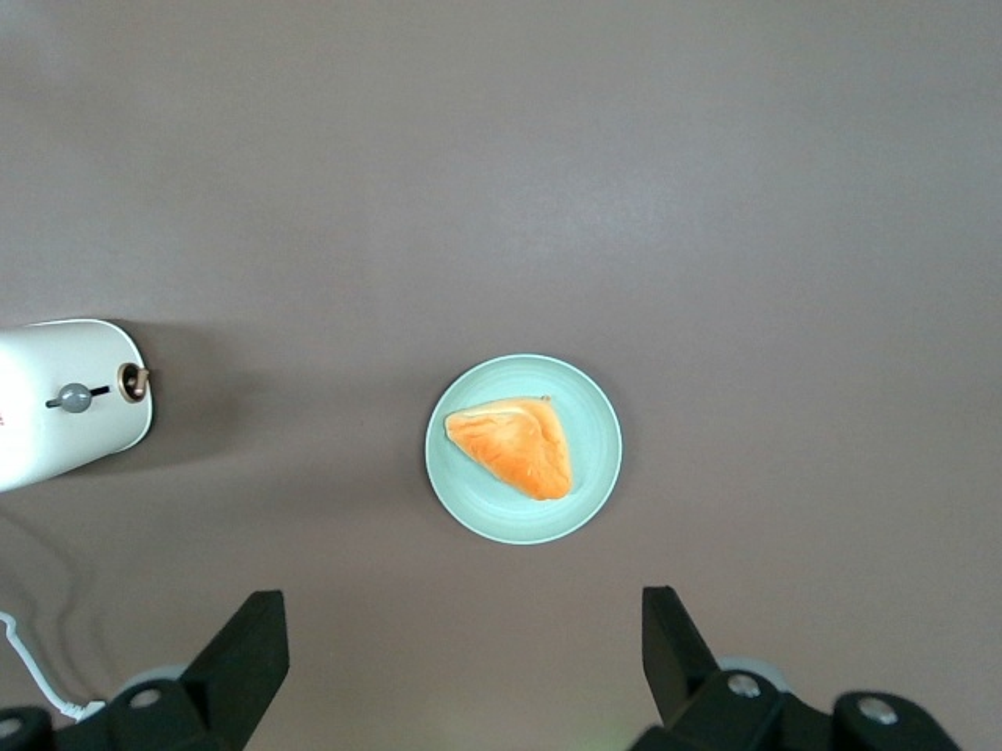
Q1. Is the breadth of the pale green plate smaller than 14 cm? Yes or no?
A1. No.

Q2. What depth would a depth sensor at the camera report for the pale green plate? Round it.
A2. Approx. 63 cm.

